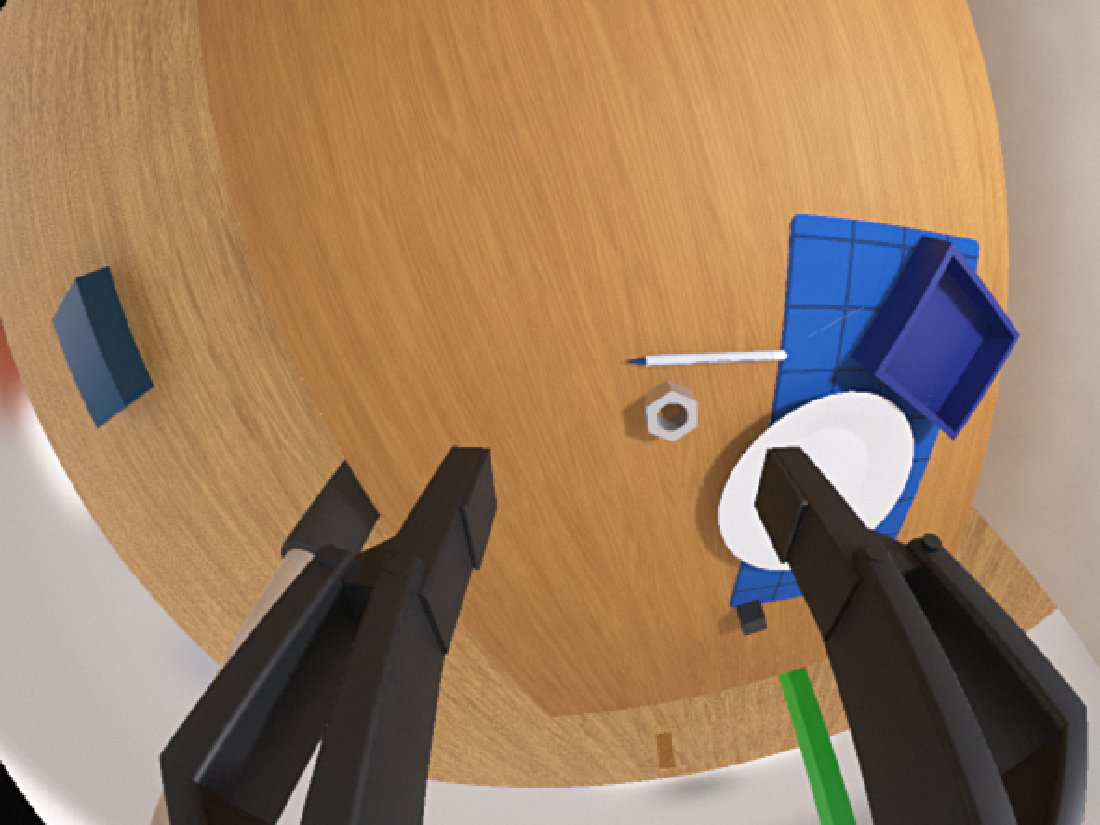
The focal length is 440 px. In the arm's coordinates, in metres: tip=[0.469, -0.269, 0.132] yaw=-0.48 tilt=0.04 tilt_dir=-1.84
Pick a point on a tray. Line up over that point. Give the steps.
Tray: pixel (940, 339)
Spot straight below the gripper: (604, 292)
Gap right in the picture ≈ 0.317 m
Gap up in the picture ≈ -0.024 m
Picture right, in the arm's axes = (cos(yaw), sin(yaw)) = (cos(-0.48), sin(-0.48)) = (0.887, -0.462)
Picture up, in the arm's axes = (-sin(yaw), cos(yaw)) = (0.462, 0.887)
Move = gap right * picture right + gap up * picture up = 0.317 * (0.887, -0.462) + (-0.024) * (0.462, 0.887) = (0.270, -0.168) m
New position = tip + move = (0.469, -0.269) + (0.270, -0.168) = (0.739, -0.437) m
Length of the move = sqrt(0.270^2 + (-0.168)^2) = 0.318 m
Lined up before moving (within 0.02 m)? 0.318 >= 0.02, so no
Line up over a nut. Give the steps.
Nut: pixel (672, 423)
Spot straight below the gripper: (604, 292)
Gap right in the picture ≈ 0.056 m
Gap up in the picture ≈ -0.103 m
Picture right, in the arm's axes = (cos(yaw), sin(yaw)) = (cos(-0.48), sin(-0.48)) = (0.887, -0.462)
Picture up, in the arm's axes = (-sin(yaw), cos(yaw)) = (0.462, 0.887)
Move = gap right * picture right + gap up * picture up = 0.056 * (0.887, -0.462) + (-0.103) * (0.462, 0.887) = (0.002, -0.117) m
New position = tip + move = (0.469, -0.269) + (0.002, -0.117) = (0.471, -0.386) m
Length of the move = sqrt(0.002^2 + (-0.117)^2) = 0.117 m
Lined up before moving (within 0.02 m)? 0.117 >= 0.02, so no
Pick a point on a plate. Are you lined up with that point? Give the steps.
Plate: pixel (842, 447)
Spot straight below the gripper: (604, 292)
Gap right in the picture ≈ 0.226 m
Gap up in the picture ≈ -0.136 m
Picture right, in the arm's axes = (cos(yaw), sin(yaw)) = (cos(-0.48), sin(-0.48)) = (0.887, -0.462)
Picture up, in the arm's axes = (-sin(yaw), cos(yaw)) = (0.462, 0.887)
Move = gap right * picture right + gap up * picture up = 0.226 * (0.887, -0.462) + (-0.136) * (0.462, 0.887) = (0.138, -0.225) m
New position = tip + move = (0.469, -0.269) + (0.138, -0.225) = (0.607, -0.494) m
Length of the move = sqrt(0.138^2 + (-0.225)^2) = 0.264 m
Lined up (within 0.02 m)? 0.264 >= 0.02, so no
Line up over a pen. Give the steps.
Pen: pixel (710, 358)
Spot straight below the gripper: (604, 292)
Gap right in the picture ≈ 0.080 m
Gap up in the picture ≈ -0.047 m
Picture right, in the arm's axes = (cos(yaw), sin(yaw)) = (cos(-0.48), sin(-0.48)) = (0.887, -0.462)
Picture up, in the arm's axes = (-sin(yaw), cos(yaw)) = (0.462, 0.887)
Move = gap right * picture right + gap up * picture up = 0.080 * (0.887, -0.462) + (-0.047) * (0.462, 0.887) = (0.049, -0.079) m
New position = tip + move = (0.469, -0.269) + (0.049, -0.079) = (0.518, -0.348) m
Length of the move = sqrt(0.049^2 + (-0.079)^2) = 0.093 m
Lined up before moving (within 0.02 m)? 0.093 >= 0.02, so no
